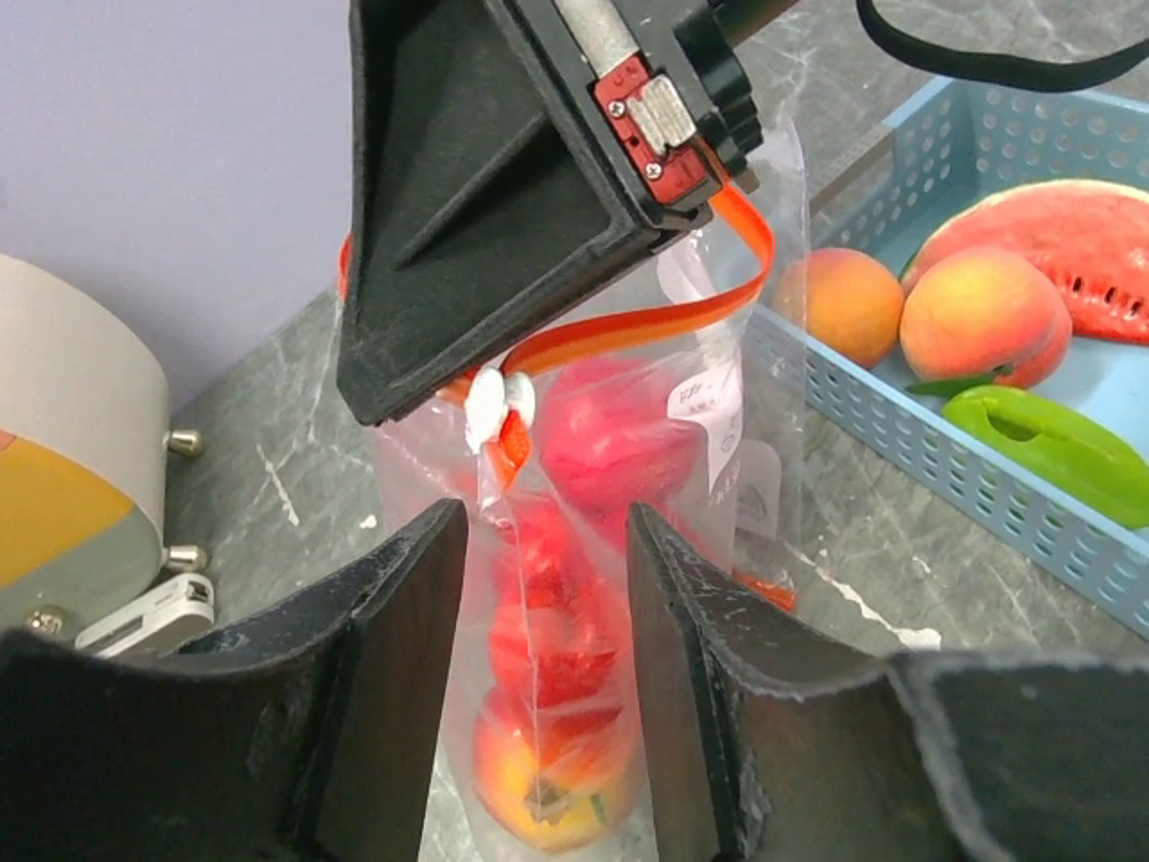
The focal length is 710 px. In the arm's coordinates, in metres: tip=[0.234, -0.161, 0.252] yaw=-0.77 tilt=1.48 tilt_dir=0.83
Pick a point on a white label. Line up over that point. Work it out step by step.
White label: pixel (760, 492)
Going straight down, the gripper lands at: (749, 746)
Gap right in the picture ~ 0.024 m
Gap up in the picture ~ 0.133 m
Picture right, in the arm's axes = (cos(yaw), sin(yaw)) = (cos(-0.77), sin(-0.77)) = (0.718, -0.696)
Picture up, in the arm's axes = (-sin(yaw), cos(yaw)) = (0.696, 0.718)
Move = gap right * picture right + gap up * picture up = 0.024 * (0.718, -0.696) + 0.133 * (0.696, 0.718) = (0.110, 0.079) m
Goal = tip + move = (0.234, -0.161) + (0.110, 0.079) = (0.344, -0.082) m
Length of the move = sqrt(0.110**2 + 0.079**2) = 0.135 m
Lined up already (within 0.02 m)? 0.135 >= 0.02, so no
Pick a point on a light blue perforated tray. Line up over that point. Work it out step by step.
Light blue perforated tray: pixel (963, 142)
Going straight down, the gripper lands at: (749, 746)
Gap right in the picture ~ 0.188 m
Gap up in the picture ~ 0.346 m
Picture right, in the arm's axes = (cos(yaw), sin(yaw)) = (cos(-0.77), sin(-0.77)) = (0.718, -0.696)
Picture up, in the arm's axes = (-sin(yaw), cos(yaw)) = (0.696, 0.718)
Move = gap right * picture right + gap up * picture up = 0.188 * (0.718, -0.696) + 0.346 * (0.696, 0.718) = (0.376, 0.118) m
Goal = tip + move = (0.234, -0.161) + (0.376, 0.118) = (0.610, -0.043) m
Length of the move = sqrt(0.376**2 + 0.118**2) = 0.394 m
Lined up already (within 0.02 m)? 0.394 >= 0.02, so no
